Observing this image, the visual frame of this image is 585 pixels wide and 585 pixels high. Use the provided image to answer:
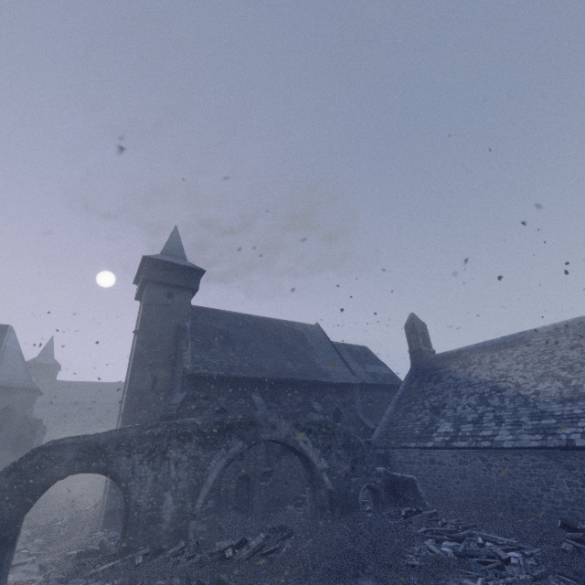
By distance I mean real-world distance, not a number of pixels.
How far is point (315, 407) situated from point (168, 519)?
35.2ft

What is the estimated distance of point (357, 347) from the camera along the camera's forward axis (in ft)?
98.0

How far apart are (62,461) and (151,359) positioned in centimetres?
850

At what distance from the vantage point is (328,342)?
2675 centimetres

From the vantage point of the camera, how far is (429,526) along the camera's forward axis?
12.0m

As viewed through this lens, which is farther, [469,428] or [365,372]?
[365,372]

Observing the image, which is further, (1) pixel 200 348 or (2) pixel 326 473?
(1) pixel 200 348

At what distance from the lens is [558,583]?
7105 mm

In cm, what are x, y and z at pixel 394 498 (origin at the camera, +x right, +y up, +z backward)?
(518, -1047, -1486)

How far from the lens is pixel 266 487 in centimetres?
1501

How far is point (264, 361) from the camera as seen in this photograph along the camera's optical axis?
2031 centimetres

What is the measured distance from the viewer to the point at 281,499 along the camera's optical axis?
54.3 ft

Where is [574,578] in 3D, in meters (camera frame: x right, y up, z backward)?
(7.04, -7.13, -7.30)

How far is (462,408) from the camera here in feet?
55.9

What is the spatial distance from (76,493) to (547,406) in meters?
33.9

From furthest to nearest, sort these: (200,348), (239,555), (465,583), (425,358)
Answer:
(425,358), (200,348), (239,555), (465,583)

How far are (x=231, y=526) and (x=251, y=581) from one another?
6141 mm

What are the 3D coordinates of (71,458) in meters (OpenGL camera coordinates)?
(-7.54, -5.66, -9.98)

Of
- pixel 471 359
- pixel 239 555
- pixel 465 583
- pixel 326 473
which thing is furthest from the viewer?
pixel 471 359

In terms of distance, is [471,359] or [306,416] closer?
[306,416]

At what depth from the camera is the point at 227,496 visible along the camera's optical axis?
15.2 meters

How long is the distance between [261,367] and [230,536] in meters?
9.31

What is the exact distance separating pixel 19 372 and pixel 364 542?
23.8 m
